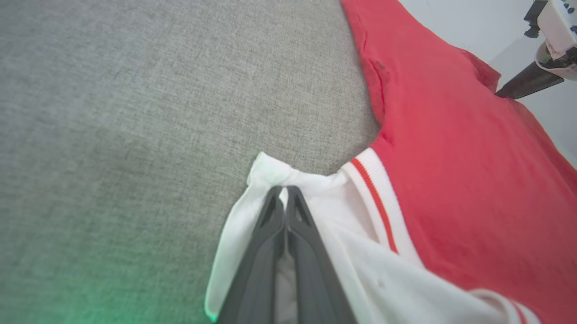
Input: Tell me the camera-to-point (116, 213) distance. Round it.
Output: 7 cm
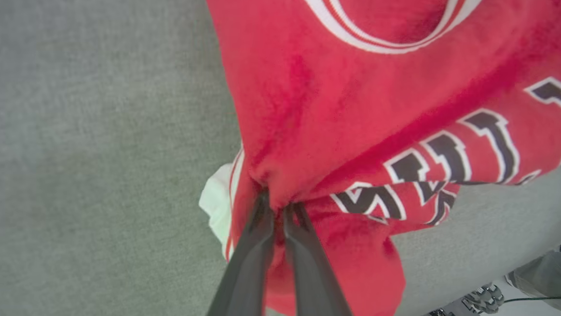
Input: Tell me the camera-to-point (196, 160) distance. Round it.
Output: 13 cm
